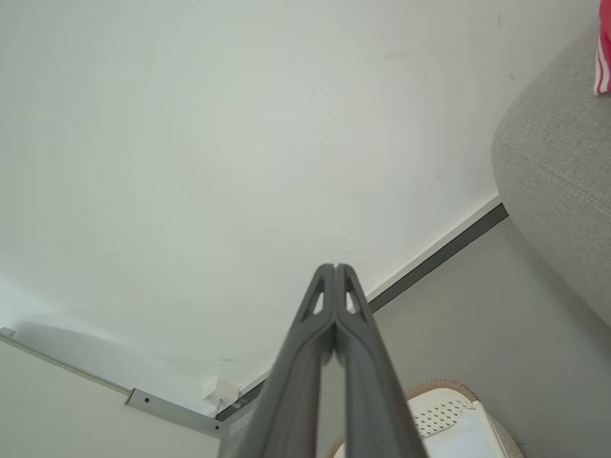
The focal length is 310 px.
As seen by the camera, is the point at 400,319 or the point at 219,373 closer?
the point at 400,319

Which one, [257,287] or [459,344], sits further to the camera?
[257,287]

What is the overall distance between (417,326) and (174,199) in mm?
613

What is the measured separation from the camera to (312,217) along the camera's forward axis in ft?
2.32

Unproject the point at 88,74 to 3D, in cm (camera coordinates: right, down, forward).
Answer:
(-38.1, -27.1, 59.5)

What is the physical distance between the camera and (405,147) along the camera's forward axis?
615 millimetres

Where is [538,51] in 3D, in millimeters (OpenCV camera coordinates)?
(403, -311, 510)

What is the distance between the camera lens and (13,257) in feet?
2.68

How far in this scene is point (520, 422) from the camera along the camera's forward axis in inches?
16.21

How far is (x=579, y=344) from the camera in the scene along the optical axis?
16.14 inches

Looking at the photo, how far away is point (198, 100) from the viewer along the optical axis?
23.80 inches

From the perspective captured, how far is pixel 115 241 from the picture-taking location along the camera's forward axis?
30.59 inches

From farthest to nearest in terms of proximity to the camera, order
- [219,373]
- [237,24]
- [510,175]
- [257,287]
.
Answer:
[219,373], [257,287], [237,24], [510,175]

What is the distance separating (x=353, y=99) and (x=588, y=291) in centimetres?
47.1

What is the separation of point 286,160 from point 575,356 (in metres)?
0.60

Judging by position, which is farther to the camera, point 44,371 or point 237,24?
point 44,371

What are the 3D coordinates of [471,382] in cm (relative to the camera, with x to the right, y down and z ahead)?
(29.8, 27.6, 51.1)

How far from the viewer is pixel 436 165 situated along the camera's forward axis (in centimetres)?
62.9

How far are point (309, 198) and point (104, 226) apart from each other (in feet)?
1.56

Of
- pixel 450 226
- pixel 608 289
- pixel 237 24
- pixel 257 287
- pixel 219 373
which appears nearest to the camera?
pixel 608 289

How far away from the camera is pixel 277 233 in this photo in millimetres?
734

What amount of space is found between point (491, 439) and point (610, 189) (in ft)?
0.90

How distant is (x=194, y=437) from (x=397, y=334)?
2.164ft
